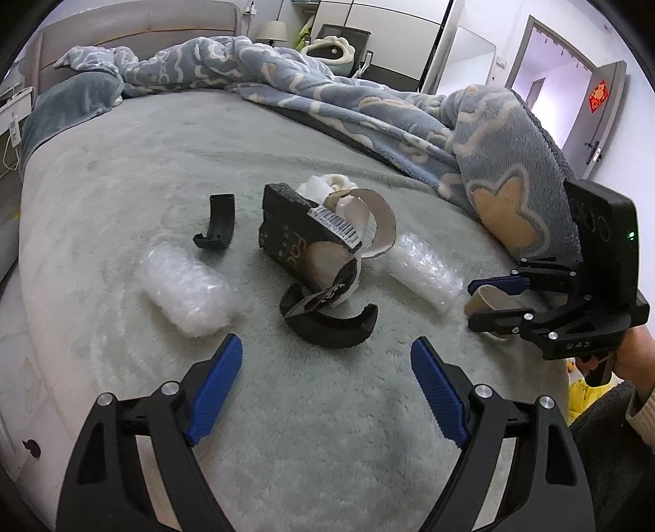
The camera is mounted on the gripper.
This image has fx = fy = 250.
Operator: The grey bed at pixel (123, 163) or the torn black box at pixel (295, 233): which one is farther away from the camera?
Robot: The grey bed.
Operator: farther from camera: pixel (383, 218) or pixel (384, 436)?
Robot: Pixel (383, 218).
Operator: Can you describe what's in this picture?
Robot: A bedroom with a grey bed that has a torn black package, black scraps and clear plastic wrap lying on it, while a person at the right holds a black gripper device.
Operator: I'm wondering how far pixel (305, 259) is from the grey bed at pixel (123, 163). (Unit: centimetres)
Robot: Approx. 29.5 cm.
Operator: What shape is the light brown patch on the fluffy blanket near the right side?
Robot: It is shaped like a star with rounded points.
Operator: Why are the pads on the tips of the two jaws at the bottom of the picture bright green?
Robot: They're blue, not green.
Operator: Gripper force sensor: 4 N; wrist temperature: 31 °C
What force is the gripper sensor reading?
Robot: It reads 4 N.
